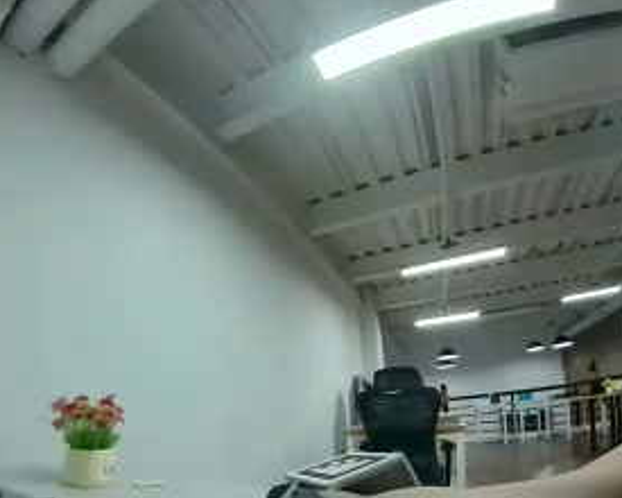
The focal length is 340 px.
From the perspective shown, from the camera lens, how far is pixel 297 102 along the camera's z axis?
217.2 cm

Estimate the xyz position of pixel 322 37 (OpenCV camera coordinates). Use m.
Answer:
(0.144, -1.288, 2.097)

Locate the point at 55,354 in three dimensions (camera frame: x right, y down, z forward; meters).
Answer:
(-0.852, 0.346, 0.897)

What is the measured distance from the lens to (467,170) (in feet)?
10.409

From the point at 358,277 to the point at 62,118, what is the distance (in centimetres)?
395.7

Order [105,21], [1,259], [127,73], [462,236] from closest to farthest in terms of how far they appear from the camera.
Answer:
[1,259], [105,21], [127,73], [462,236]

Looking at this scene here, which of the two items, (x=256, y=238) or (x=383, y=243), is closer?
(x=256, y=238)

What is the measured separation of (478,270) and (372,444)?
3503 mm

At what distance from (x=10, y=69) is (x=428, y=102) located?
2.649 m

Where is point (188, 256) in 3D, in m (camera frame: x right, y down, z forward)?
(-0.645, 0.030, 1.781)

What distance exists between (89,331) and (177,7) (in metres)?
1.808

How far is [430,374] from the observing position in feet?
16.323

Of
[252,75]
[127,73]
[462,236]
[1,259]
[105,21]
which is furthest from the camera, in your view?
[462,236]

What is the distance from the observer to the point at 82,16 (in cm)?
112.5

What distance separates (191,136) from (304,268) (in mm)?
1632

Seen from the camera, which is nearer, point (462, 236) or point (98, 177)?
point (98, 177)

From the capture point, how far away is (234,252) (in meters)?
2.234

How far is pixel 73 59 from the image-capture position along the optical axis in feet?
4.011

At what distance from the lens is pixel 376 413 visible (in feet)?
7.144

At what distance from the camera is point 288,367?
2560mm

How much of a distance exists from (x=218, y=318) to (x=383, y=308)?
3.702 meters

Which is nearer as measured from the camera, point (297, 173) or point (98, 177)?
point (98, 177)

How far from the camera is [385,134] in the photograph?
2.934 meters
